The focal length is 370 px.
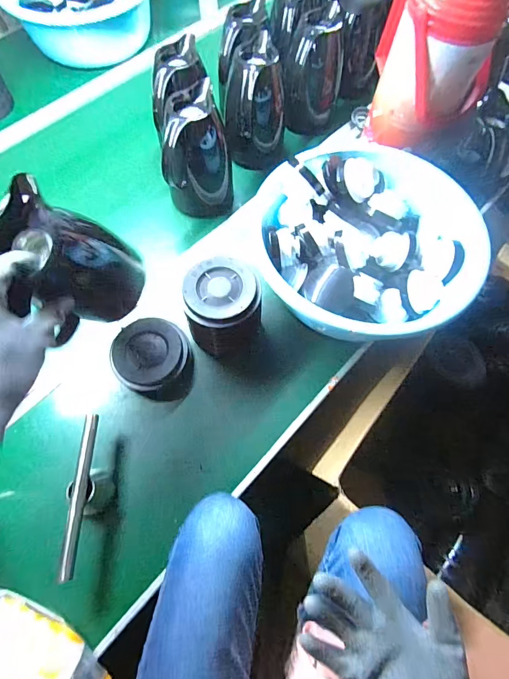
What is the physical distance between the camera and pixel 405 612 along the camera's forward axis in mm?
360

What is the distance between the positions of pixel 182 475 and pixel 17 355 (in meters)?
0.320

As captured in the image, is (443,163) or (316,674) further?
(443,163)

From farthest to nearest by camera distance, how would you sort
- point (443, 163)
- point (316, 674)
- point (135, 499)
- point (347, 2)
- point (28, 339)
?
point (347, 2), point (443, 163), point (135, 499), point (316, 674), point (28, 339)

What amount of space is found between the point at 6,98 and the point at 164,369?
834mm

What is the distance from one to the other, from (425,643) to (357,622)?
0.206 feet

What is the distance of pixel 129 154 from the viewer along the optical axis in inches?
32.76

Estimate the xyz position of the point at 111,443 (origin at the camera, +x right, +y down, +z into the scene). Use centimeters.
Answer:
(-22.0, 16.0, 56.2)

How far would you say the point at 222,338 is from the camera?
628 mm

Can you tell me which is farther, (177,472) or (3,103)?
(3,103)

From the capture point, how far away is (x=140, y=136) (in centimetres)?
86.0

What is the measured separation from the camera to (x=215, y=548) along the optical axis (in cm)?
41.1

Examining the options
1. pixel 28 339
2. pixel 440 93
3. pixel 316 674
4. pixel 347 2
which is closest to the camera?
pixel 28 339

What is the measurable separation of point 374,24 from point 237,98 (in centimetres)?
39.1

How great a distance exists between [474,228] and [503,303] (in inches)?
9.73

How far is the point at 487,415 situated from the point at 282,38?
918 mm

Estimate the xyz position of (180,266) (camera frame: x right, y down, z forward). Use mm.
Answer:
(-144, -142, 713)

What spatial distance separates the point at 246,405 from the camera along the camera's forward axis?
61.4 centimetres

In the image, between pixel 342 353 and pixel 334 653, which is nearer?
pixel 334 653

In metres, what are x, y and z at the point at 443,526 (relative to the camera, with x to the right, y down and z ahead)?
(0.395, 0.390, 0.764)

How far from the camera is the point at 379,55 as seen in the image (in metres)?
0.717

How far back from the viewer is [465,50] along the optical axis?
56.4 cm

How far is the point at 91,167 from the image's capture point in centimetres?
80.2
